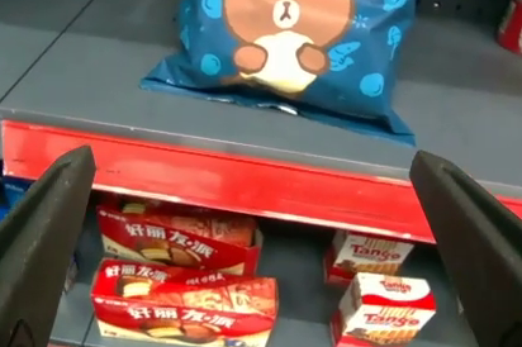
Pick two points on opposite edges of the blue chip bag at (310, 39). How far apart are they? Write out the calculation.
True size ≈ 16.0 cm
Edges: (181, 35), (401, 43)
Size in the image = √((401 − 181)² + (43 − 35)²) = 220 px
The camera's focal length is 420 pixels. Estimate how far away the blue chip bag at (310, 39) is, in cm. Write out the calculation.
Depth = focal length × true size / size in the image = 420 × 16.0 / 220 = 30.5 cm
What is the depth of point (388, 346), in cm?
59.5
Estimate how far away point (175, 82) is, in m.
0.328
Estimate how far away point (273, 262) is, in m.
0.701
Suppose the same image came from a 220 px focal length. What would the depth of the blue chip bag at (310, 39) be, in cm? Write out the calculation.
Depth = focal length × true size / size in the image = 220 × 16.0 / 220 = 16.0 cm
